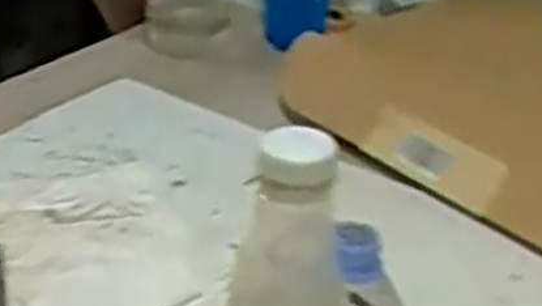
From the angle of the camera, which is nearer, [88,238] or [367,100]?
[88,238]

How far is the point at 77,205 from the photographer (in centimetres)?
82.7

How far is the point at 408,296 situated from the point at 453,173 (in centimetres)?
15.1

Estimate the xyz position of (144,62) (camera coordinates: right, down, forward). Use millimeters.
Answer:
(-149, -107, 1160)

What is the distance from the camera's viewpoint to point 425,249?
2.717 ft

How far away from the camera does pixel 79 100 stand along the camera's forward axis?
1.05m

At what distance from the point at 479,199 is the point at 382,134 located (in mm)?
125

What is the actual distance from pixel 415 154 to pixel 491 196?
0.08 m

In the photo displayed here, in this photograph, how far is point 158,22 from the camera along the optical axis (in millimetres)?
1186

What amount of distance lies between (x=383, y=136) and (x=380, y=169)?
0.153 ft

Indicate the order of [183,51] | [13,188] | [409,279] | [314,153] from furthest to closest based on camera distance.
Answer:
[183,51], [13,188], [409,279], [314,153]

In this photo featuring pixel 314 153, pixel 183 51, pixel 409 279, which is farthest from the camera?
pixel 183 51

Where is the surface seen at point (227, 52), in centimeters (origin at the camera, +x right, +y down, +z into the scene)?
(-5.1, -11.9, 118.2)

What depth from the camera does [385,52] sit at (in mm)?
1023

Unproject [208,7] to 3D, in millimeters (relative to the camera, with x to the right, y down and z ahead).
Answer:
(-72, -168, 1146)

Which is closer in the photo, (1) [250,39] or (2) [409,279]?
(2) [409,279]

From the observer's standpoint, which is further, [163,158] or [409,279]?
[163,158]

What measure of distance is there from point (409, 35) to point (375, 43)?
4.3 centimetres

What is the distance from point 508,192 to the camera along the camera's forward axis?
33.38 inches

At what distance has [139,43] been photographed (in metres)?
1.16

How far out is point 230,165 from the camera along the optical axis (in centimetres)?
93.5

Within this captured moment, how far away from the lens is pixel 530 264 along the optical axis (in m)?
0.81

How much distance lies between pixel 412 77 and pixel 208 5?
27.4cm
